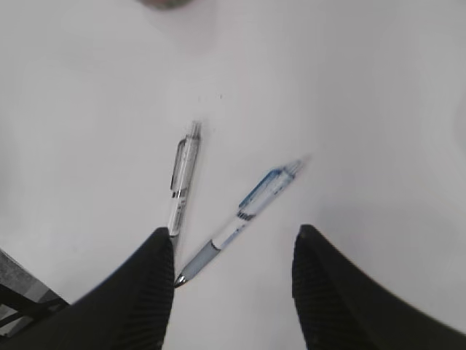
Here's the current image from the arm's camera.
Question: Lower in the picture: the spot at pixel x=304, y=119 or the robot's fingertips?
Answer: the robot's fingertips

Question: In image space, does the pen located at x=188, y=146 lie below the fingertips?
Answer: no

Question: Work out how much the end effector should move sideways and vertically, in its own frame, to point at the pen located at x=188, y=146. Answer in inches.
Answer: left by 1.2 inches / down by 1.1 inches

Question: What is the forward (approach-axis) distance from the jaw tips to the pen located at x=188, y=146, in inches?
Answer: 6.0 inches

